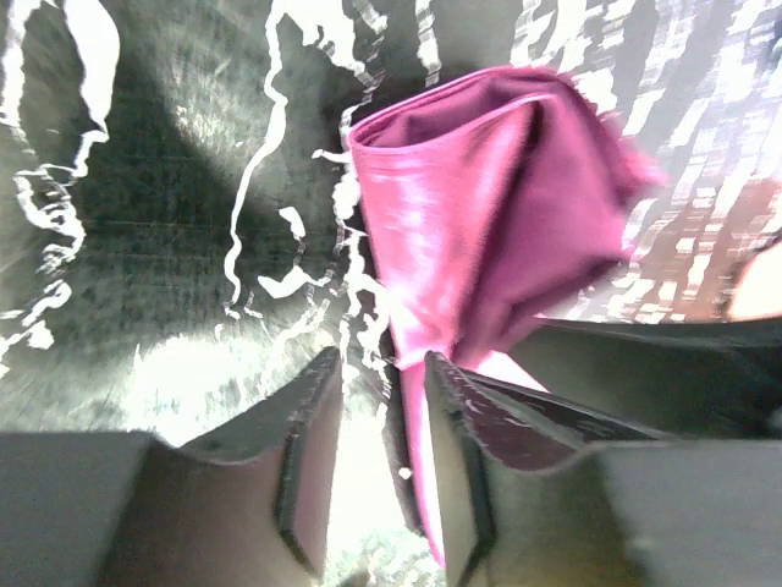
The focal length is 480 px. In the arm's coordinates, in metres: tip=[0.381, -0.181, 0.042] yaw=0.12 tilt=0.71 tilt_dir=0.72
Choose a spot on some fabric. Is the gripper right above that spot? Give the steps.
Fabric: at (497, 182)
Spot straight below the gripper: (335, 315)
Error right in the image ≈ 0.040 m
Error up in the image ≈ 0.051 m
Image right, in the arm's axes = (cos(yaw), sin(yaw)) = (cos(0.12), sin(0.12)) = (0.993, 0.120)
Image up, in the arm's axes = (-sin(yaw), cos(yaw)) = (-0.120, 0.993)
Move = error right × image right + error up × image up = 0.040 × (0.993, 0.120) + 0.051 × (-0.120, 0.993) = (0.034, 0.055) m
New position = tip + move = (0.381, -0.181) + (0.034, 0.055) = (0.415, -0.126) m
Distance to move = √(0.034² + 0.055²) = 0.065 m
Lined up (within 0.02 m)? 0.065 ≥ 0.02, so no
